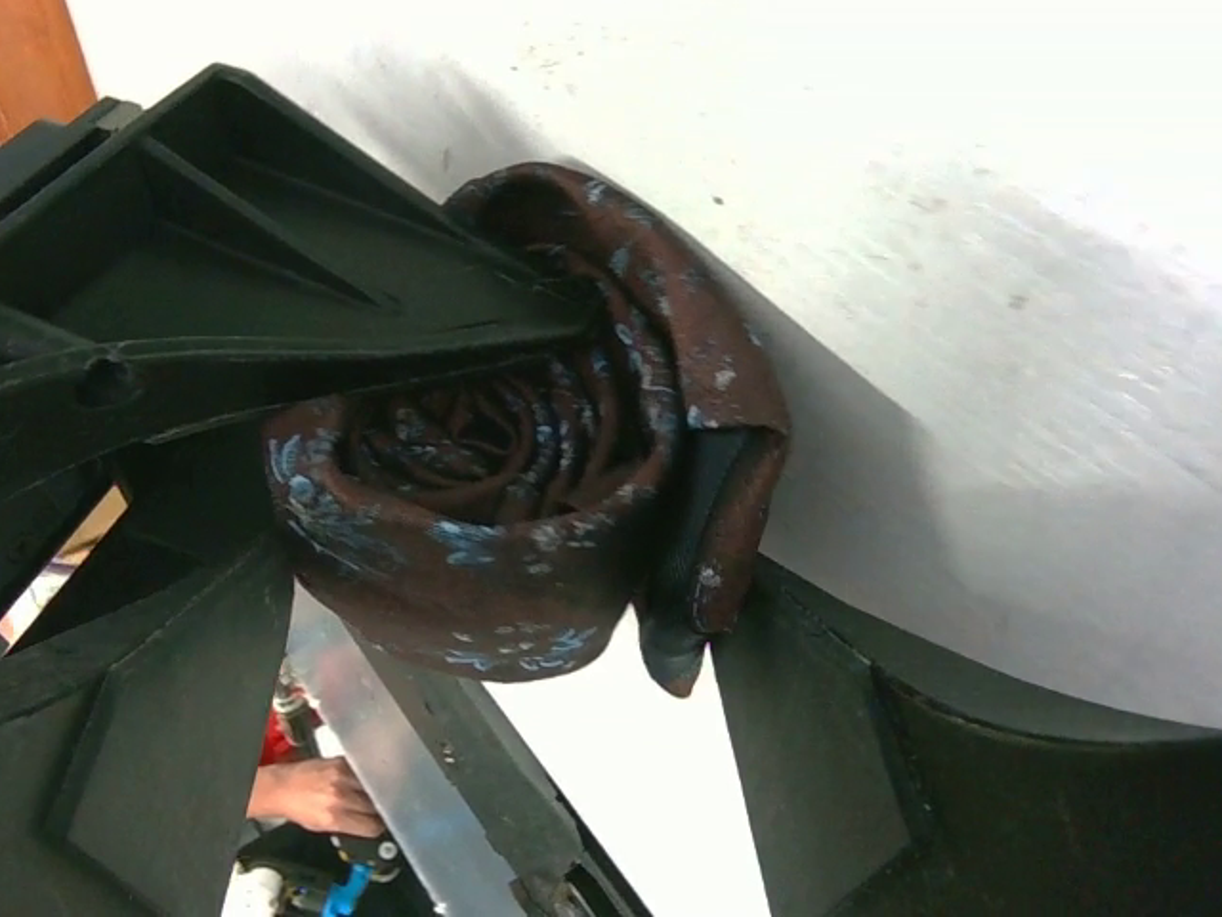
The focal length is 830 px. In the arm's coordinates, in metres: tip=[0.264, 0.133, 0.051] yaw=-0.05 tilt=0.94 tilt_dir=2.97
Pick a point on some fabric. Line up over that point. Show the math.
Fabric: at (543, 495)
Where the gripper would land: (494, 558)
Gap right in the image ~ 0.010 m
Gap up in the image ~ 0.023 m
Image right, in the arm's axes = (cos(yaw), sin(yaw)) = (cos(-0.05), sin(-0.05)) = (0.999, -0.050)
Image up, in the arm's axes = (-sin(yaw), cos(yaw)) = (0.050, 0.999)
Move = gap right * image right + gap up * image up = 0.010 * (0.999, -0.050) + 0.023 * (0.050, 0.999) = (0.011, 0.022) m
Goal = tip + move = (0.264, 0.133) + (0.011, 0.022) = (0.275, 0.155) m
Distance to move = sqrt(0.011**2 + 0.022**2) = 0.025 m
Already lined up (within 0.02 m)? 0.025 >= 0.02, so no
